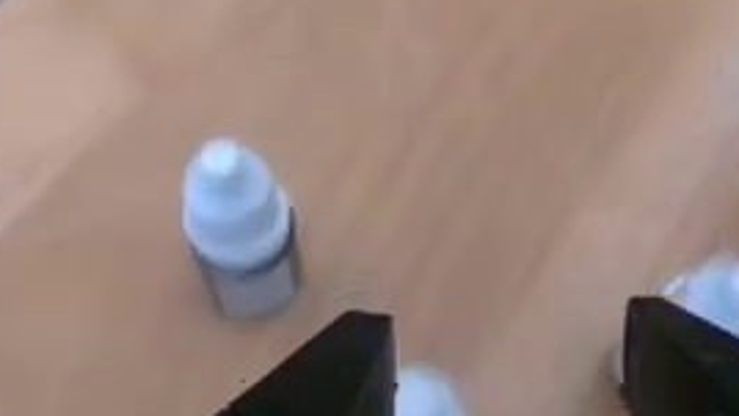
Input: Determine whether the spot at 732,276 or the spot at 296,152 is closer to the camera.
Output: The spot at 732,276
Input: Find the depth of the spot at 555,381.
Output: 6.8 in
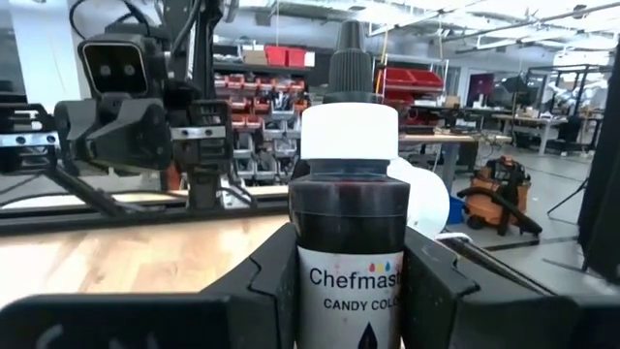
Input: Determine whether the spot at 531,45 or the spot at 425,252 is closer to the camera.
Output: The spot at 425,252
Input: Find the depth of the spot at 530,267.
Output: 81.9 in
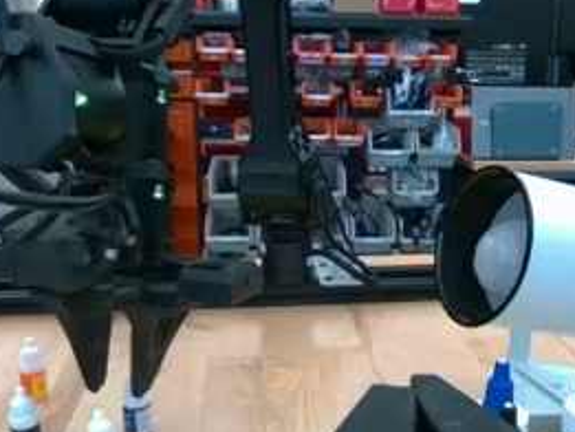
Input: Determine whether the spot at 219,91 or the spot at 571,214 is closer to the camera.
Output: The spot at 571,214
Input: Find the depth of the spot at 510,190.
Output: 19.4 in
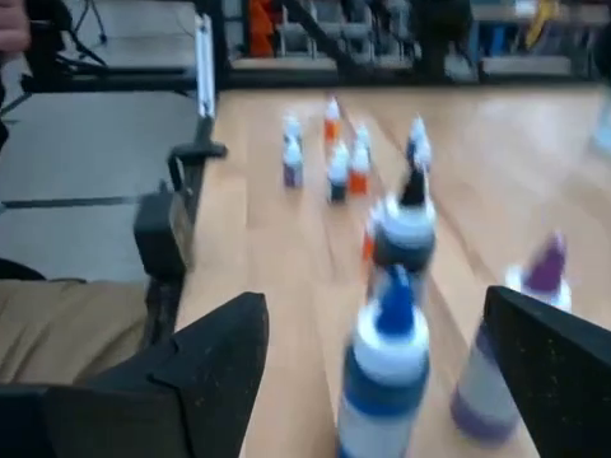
Input: Determine whether the spot at 577,178 or the spot at 315,433 is closer to the camera.
Output: The spot at 315,433
Input: Find the depth of the spot at 446,130.
Output: 22.1 in
